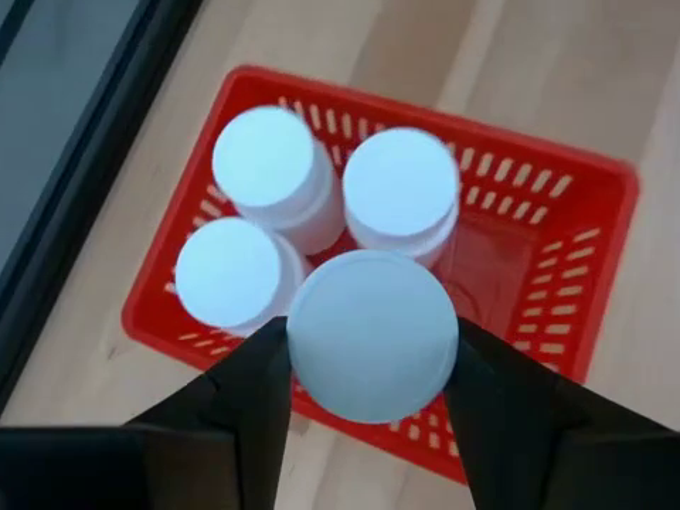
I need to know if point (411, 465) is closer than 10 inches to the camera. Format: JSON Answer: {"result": true}
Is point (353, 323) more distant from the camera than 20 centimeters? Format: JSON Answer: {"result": false}
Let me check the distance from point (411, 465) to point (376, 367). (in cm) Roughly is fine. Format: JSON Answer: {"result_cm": 12}
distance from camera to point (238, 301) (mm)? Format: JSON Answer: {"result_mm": 131}
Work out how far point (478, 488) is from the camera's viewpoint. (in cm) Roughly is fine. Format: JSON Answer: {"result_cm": 8}
